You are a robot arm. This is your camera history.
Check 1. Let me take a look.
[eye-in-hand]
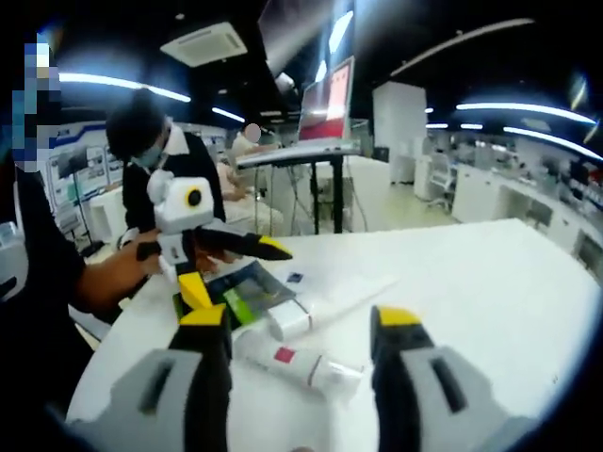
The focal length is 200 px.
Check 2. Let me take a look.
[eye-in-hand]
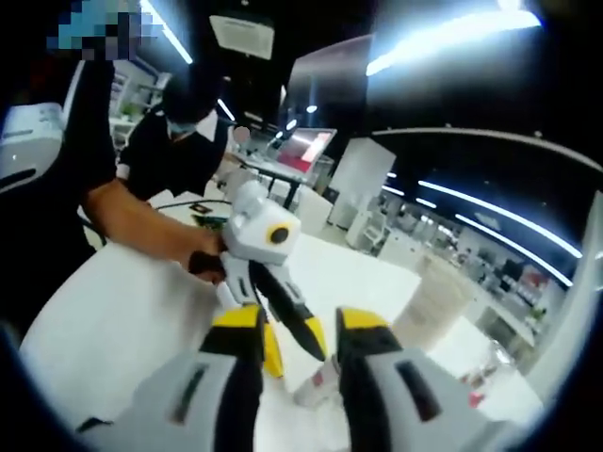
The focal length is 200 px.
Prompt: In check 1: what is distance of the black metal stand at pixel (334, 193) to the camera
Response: about 69.4cm

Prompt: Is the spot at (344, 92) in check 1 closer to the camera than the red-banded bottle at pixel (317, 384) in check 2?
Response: no

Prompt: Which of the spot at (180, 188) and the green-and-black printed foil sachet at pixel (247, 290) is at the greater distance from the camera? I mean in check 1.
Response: the green-and-black printed foil sachet at pixel (247, 290)

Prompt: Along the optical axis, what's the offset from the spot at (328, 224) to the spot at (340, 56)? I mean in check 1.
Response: about 51.3cm

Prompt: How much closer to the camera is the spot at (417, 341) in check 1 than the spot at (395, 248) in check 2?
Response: 270.5cm

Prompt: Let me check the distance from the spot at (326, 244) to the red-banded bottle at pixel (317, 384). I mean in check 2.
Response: about 64.3cm

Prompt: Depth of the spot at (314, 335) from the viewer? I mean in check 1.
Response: about 19.9cm

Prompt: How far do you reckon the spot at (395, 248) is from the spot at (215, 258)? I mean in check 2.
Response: about 301.1cm

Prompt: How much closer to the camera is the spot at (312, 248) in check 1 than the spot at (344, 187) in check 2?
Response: 452.1cm

